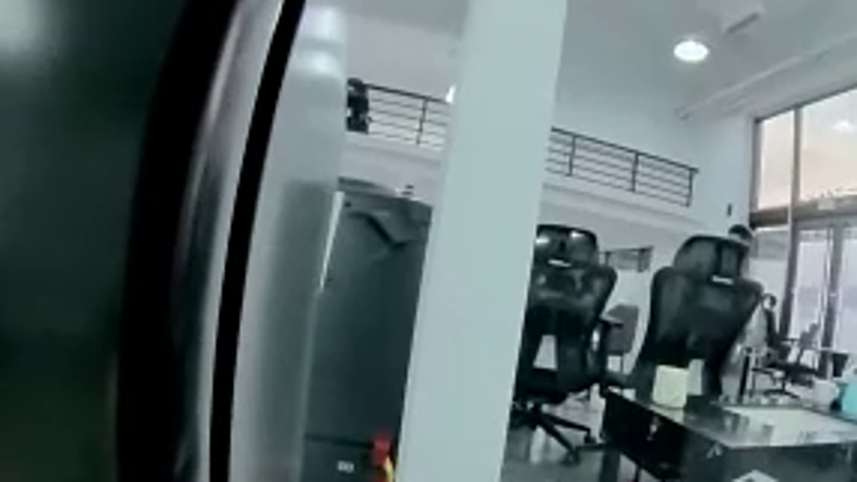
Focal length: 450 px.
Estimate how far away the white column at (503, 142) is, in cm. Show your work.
True size ≈ 21.7 cm
Edges: (449, 135), (547, 149)
Apparent size = sqrt((547 - 449)^2 + (149 - 135)^2) = 99 px
Depth = focal length * true size / apparent size = 450 * 21.7 / 99 = 98.6 cm
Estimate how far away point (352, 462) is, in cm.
130.3
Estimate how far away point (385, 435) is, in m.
1.32
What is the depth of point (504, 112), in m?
0.95
